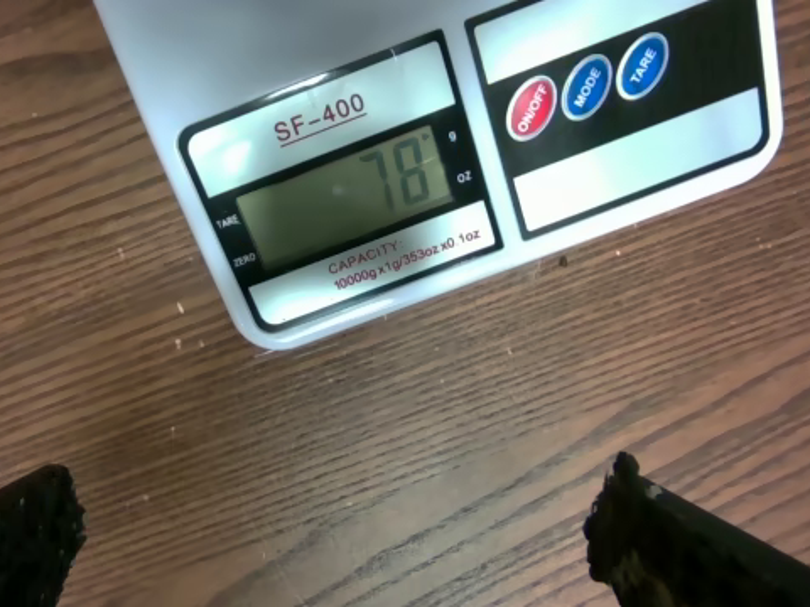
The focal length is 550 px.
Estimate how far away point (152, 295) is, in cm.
15.9
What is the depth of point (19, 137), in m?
0.150
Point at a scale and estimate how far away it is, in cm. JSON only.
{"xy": [407, 142], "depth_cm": 13.5}
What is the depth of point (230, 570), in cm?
17.7
